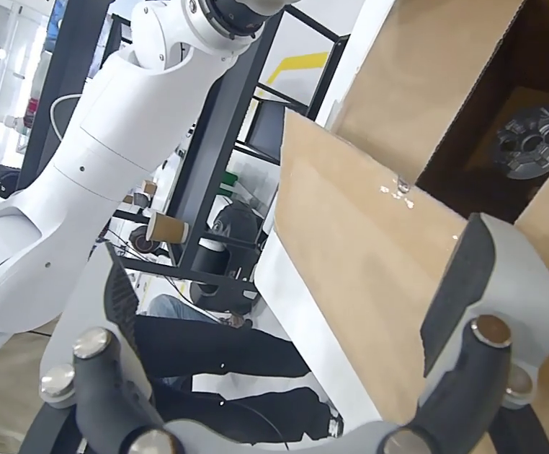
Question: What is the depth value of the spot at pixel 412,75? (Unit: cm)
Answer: 21.8 centimeters

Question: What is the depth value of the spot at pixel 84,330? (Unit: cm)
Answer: 8.6 centimeters

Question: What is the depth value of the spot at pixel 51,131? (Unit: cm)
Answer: 64.0 centimeters

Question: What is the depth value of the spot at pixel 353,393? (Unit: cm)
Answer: 41.2 centimeters

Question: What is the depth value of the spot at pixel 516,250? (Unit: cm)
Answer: 8.2 centimeters

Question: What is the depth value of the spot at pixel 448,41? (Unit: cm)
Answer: 19.7 centimeters

